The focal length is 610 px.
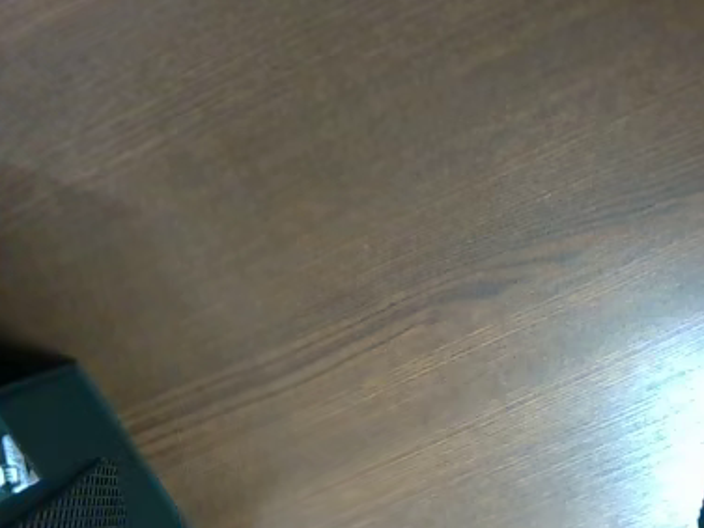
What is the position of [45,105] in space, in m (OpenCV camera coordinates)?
(-0.191, -0.100, 0.400)

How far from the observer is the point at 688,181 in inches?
14.36

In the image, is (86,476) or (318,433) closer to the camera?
(86,476)

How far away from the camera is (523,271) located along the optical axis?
0.38 metres

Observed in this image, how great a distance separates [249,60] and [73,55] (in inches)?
4.34

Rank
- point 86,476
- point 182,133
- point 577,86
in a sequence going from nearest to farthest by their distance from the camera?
1. point 86,476
2. point 577,86
3. point 182,133

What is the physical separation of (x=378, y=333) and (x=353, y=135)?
0.415 ft

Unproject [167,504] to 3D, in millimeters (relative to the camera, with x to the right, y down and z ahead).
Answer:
(-119, 158, 407)

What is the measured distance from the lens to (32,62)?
0.40 meters

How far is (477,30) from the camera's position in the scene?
37.2cm

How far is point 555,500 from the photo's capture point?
0.39 metres

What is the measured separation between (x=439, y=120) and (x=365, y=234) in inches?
3.37

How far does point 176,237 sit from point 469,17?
23.1 centimetres

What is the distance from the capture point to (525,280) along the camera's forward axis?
0.38 meters

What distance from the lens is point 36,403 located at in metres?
0.36

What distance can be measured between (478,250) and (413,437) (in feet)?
0.42

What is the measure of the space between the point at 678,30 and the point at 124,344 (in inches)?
15.94

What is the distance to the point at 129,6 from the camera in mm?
391

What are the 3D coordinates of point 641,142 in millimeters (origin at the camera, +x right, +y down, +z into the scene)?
(183, -77, 366)

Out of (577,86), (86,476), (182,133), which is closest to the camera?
(86,476)

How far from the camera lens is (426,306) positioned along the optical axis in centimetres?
38.6

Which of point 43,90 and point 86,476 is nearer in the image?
point 86,476

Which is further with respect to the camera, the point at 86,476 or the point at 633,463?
the point at 633,463
